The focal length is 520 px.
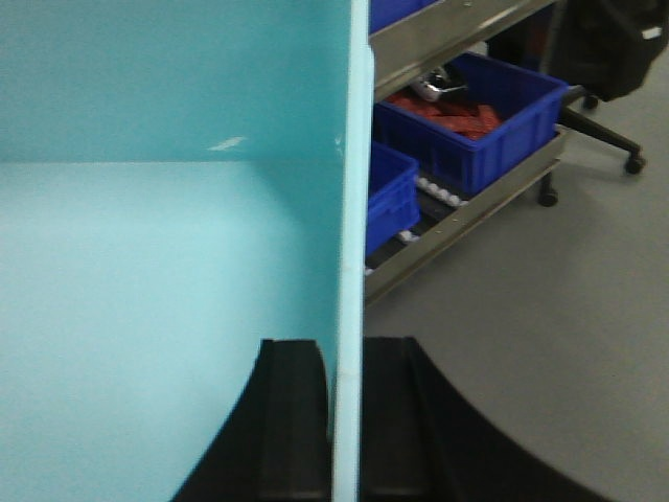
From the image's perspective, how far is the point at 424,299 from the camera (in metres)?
1.480

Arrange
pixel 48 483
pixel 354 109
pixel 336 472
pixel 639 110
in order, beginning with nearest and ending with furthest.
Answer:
pixel 336 472 → pixel 354 109 → pixel 48 483 → pixel 639 110

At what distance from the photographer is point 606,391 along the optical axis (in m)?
1.270

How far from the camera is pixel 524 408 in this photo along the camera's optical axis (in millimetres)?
1253

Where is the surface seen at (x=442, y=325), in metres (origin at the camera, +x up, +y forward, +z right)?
(-0.253, 1.419, 0.300)

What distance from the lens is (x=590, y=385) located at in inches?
50.50

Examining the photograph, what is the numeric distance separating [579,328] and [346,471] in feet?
4.850

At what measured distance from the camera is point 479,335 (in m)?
1.392

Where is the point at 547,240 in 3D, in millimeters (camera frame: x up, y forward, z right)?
(-20, 1604, 661)

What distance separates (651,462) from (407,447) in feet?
4.468

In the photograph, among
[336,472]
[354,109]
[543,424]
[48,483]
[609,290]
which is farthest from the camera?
[609,290]

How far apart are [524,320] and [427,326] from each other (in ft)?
0.865

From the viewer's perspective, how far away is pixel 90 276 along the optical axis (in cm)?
21.5

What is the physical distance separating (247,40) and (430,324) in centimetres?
129.0

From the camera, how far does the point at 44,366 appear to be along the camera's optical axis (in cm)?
21.2

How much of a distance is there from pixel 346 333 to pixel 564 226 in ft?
5.554

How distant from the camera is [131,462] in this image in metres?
0.201

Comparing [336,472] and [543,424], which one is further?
[543,424]

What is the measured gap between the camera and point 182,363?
21.4 centimetres

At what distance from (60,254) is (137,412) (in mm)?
73

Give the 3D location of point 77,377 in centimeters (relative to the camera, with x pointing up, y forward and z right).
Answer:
(-5.8, 21.1, -10.3)

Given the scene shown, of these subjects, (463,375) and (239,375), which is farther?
(463,375)
